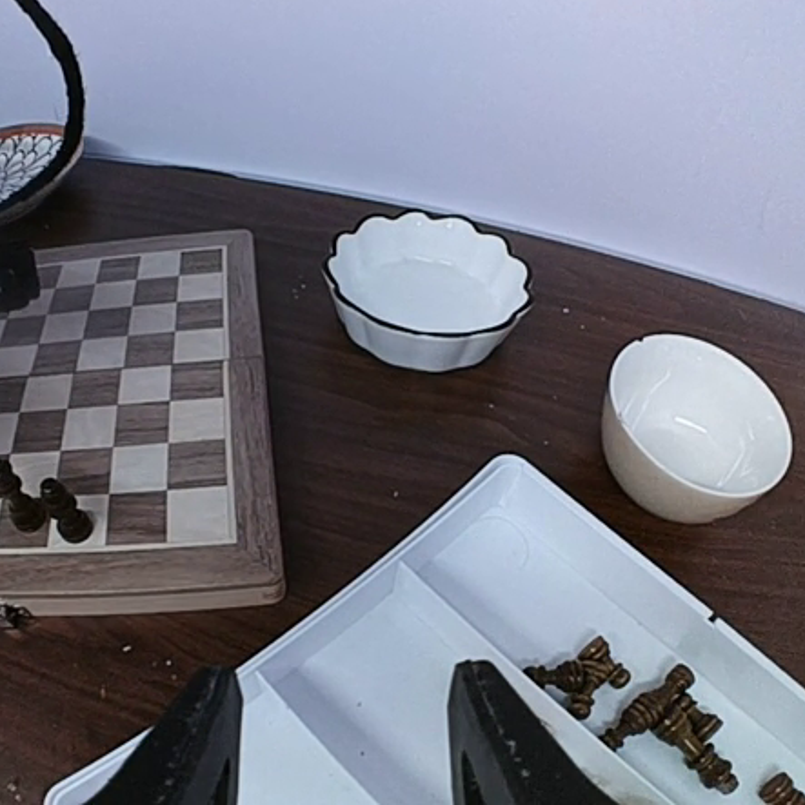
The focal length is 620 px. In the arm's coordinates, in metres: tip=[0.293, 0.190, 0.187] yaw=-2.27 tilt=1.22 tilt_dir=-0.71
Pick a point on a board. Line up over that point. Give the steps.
Board: at (119, 387)
Spot straight below the gripper: (339, 800)
Offset right in the picture ≈ -0.127 m
Offset up in the picture ≈ 0.211 m
Picture right, in the arm's axes = (cos(yaw), sin(yaw)) = (cos(-2.27), sin(-2.27)) = (-0.644, -0.765)
Picture up, in the arm's axes = (-sin(yaw), cos(yaw)) = (0.765, -0.644)
Move = offset right × picture right + offset up × picture up = -0.127 × (-0.644, -0.765) + 0.211 × (0.765, -0.644) = (0.243, -0.039) m
Goal = tip + move = (0.293, 0.190) + (0.243, -0.039) = (0.536, 0.151) m
Distance to move = √(0.243² + (-0.039)²) = 0.246 m
Already lined up (within 0.02 m)? 0.246 ≥ 0.02, so no
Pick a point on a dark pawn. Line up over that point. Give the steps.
Dark pawn: at (75, 524)
Spot straight below the gripper: (339, 800)
Offset right in the picture ≈ -0.124 m
Offset up in the picture ≈ 0.113 m
Picture right, in the arm's axes = (cos(yaw), sin(yaw)) = (cos(-2.27), sin(-2.27)) = (-0.644, -0.765)
Picture up, in the arm's axes = (-sin(yaw), cos(yaw)) = (0.765, -0.644)
Move = offset right × picture right + offset up × picture up = -0.124 × (-0.644, -0.765) + 0.113 × (0.765, -0.644) = (0.166, 0.022) m
Goal = tip + move = (0.293, 0.190) + (0.166, 0.022) = (0.459, 0.212) m
Distance to move = √(0.166² + 0.022²) = 0.167 m
Already lined up (within 0.02 m)? 0.167 ≥ 0.02, so no
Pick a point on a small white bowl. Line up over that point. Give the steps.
Small white bowl: at (429, 291)
Spot straight below the gripper: (339, 800)
Offset right in the picture ≈ 0.069 m
Offset up in the picture ≈ 0.326 m
Picture right, in the arm's axes = (cos(yaw), sin(yaw)) = (cos(-2.27), sin(-2.27)) = (-0.644, -0.765)
Picture up, in the arm's axes = (-sin(yaw), cos(yaw)) = (0.765, -0.644)
Move = offset right × picture right + offset up × picture up = 0.069 × (-0.644, -0.765) + 0.326 × (0.765, -0.644) = (0.205, -0.263) m
Goal = tip + move = (0.293, 0.190) + (0.205, -0.263) = (0.498, -0.073) m
Distance to move = √(0.205² + (-0.263)²) = 0.333 m
Already lined up (within 0.02 m)? 0.333 ≥ 0.02, so no
